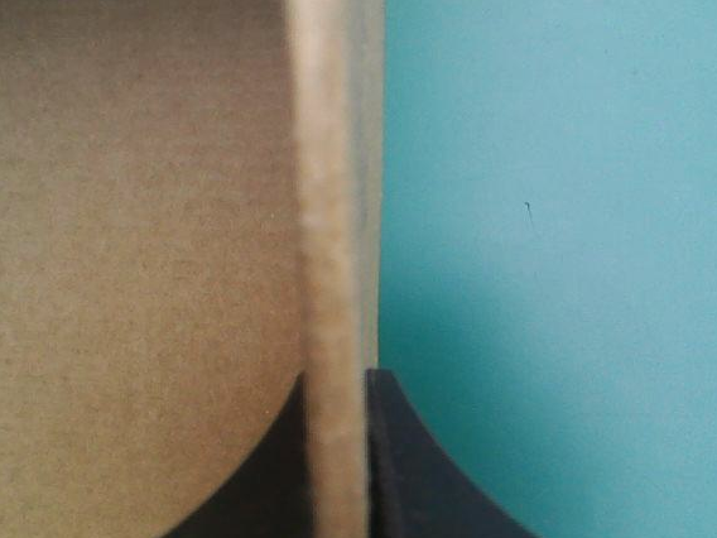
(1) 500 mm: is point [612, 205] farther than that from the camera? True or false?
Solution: False
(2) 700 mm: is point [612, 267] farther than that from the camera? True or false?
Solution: False
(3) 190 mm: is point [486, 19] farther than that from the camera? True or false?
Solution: True
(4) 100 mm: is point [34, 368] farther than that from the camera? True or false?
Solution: True
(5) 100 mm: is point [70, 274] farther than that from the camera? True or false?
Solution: True
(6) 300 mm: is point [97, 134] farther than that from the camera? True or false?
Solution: False
